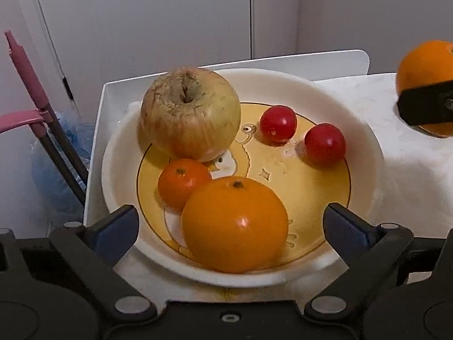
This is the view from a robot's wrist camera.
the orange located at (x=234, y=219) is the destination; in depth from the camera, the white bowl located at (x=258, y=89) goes closer
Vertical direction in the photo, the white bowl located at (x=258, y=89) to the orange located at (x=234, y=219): down.
